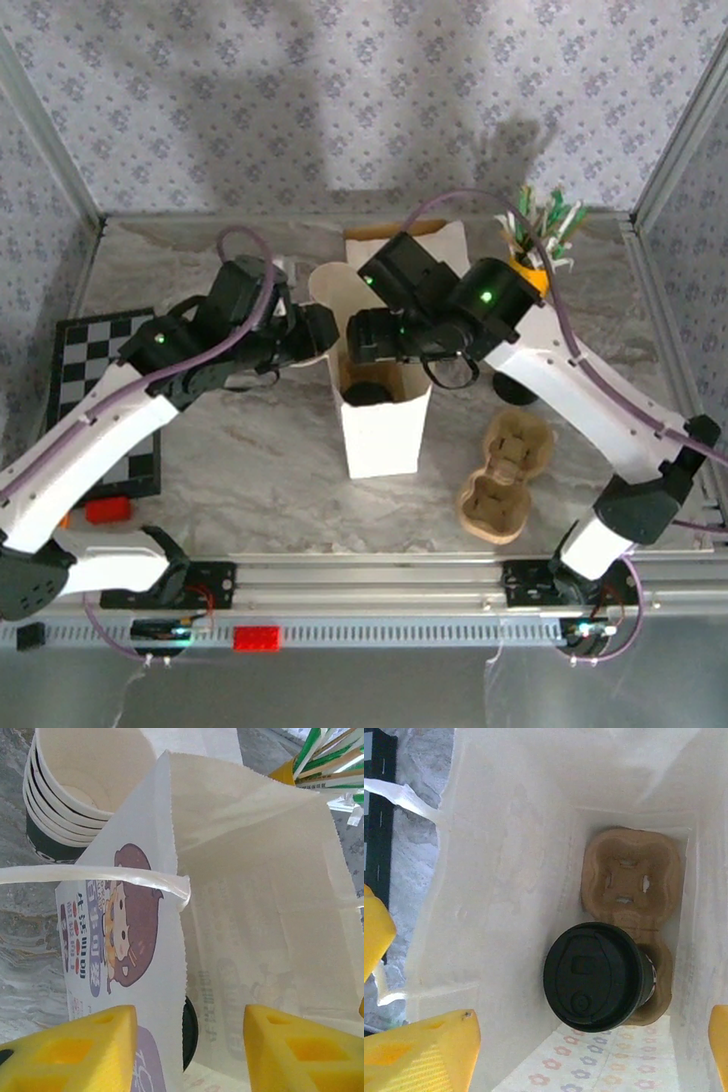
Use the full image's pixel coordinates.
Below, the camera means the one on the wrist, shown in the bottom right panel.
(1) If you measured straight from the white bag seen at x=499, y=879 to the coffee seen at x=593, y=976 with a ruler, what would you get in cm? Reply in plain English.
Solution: Roughly 10.4 cm.
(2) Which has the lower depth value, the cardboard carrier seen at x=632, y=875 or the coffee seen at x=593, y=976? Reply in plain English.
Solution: The coffee, I think.
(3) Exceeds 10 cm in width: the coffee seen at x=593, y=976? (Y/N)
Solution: N.
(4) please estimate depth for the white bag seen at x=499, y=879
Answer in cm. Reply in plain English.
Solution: Maybe 17.2 cm.
